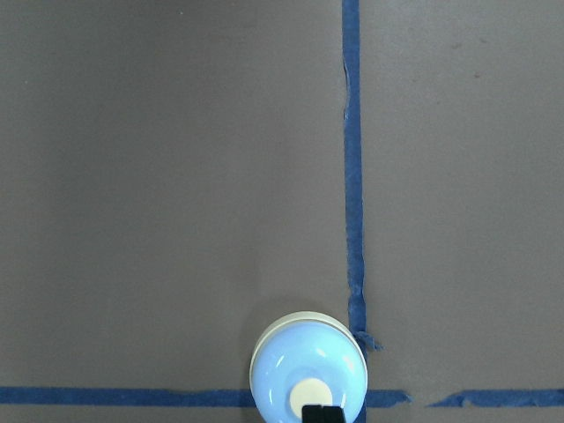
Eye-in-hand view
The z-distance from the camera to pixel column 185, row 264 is 240 mm.
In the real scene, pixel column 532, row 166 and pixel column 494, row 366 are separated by 119 mm, point to point.
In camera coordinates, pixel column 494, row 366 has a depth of 236 mm.
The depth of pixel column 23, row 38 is 246 mm.
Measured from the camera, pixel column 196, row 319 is 239 mm away.
